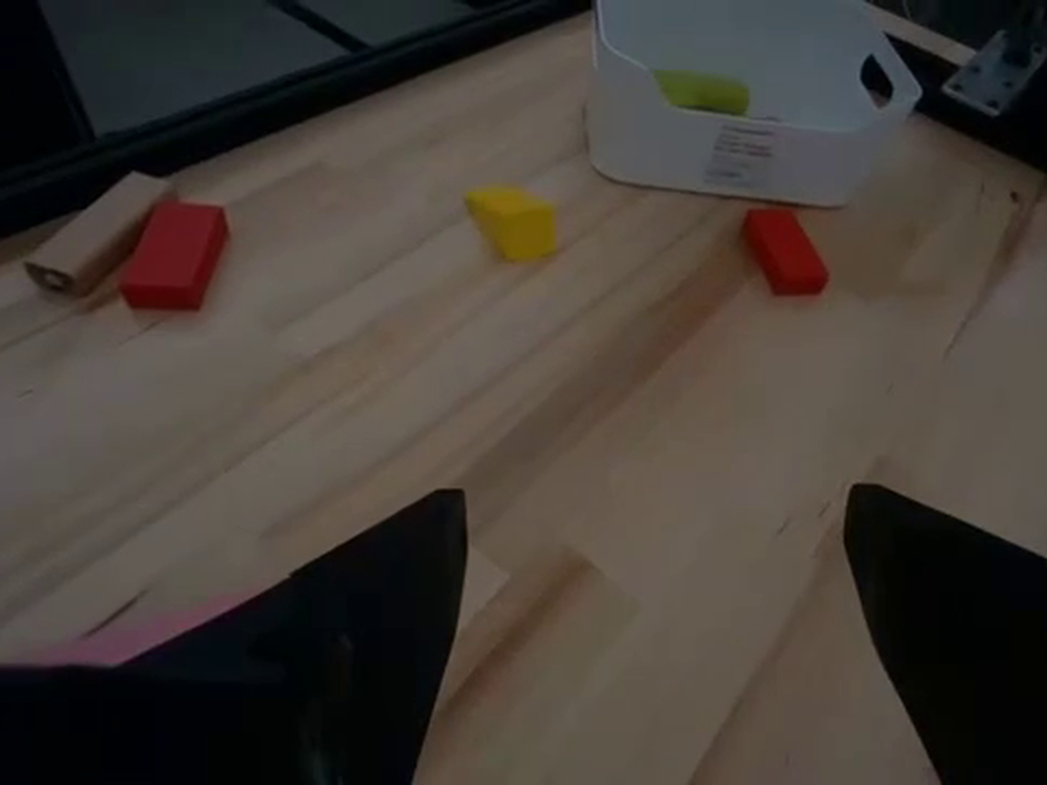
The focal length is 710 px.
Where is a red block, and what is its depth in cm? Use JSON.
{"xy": [171, 264], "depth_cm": 32.2}
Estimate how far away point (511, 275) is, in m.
0.378
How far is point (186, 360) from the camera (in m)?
0.309
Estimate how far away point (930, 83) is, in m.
0.588
